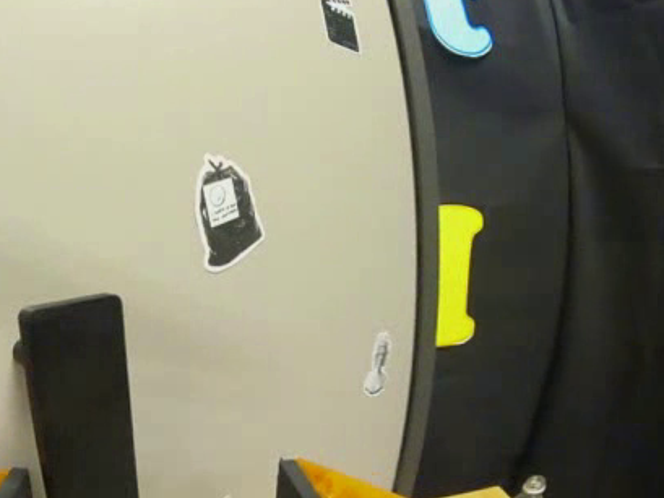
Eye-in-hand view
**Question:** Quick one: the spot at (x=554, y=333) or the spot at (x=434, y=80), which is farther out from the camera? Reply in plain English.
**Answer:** Given the spot at (x=434, y=80) and the spot at (x=554, y=333), the farther one from the lens is the spot at (x=554, y=333).

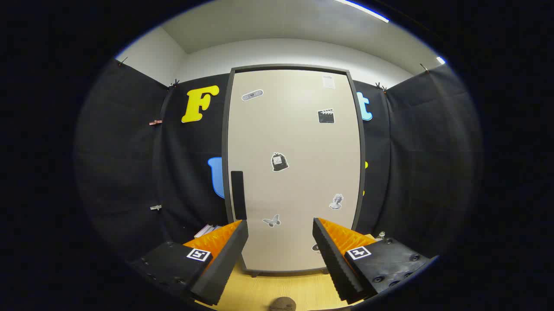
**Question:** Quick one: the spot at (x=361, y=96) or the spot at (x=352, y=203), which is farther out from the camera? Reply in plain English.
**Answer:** Given the spot at (x=352, y=203) and the spot at (x=361, y=96), the farther one from the lens is the spot at (x=361, y=96).

